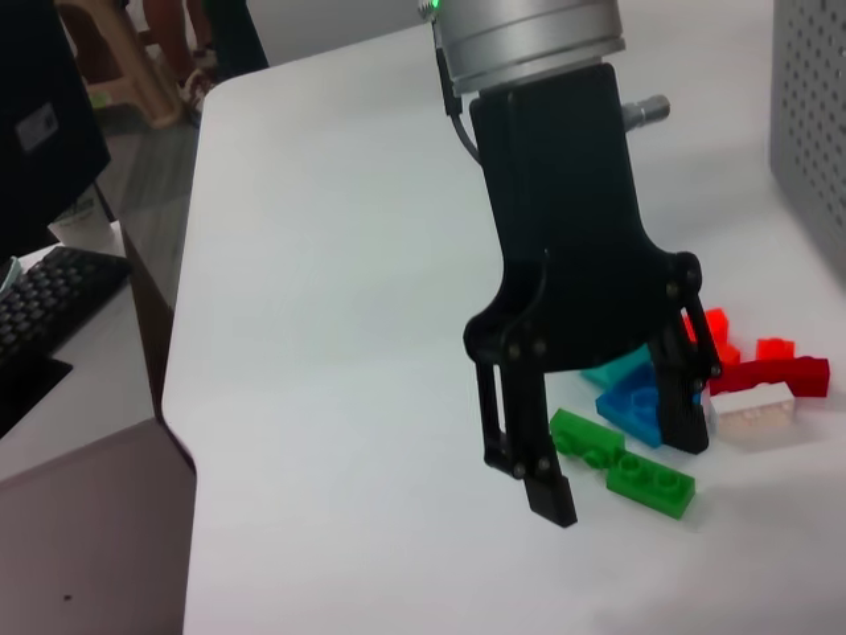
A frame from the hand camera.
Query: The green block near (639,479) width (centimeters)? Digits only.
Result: 1.7
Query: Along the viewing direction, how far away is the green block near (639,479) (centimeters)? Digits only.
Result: 32.4
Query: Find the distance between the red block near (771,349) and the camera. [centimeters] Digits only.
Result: 35.8
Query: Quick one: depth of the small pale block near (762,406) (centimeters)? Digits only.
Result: 33.5
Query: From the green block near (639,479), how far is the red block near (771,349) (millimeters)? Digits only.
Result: 91
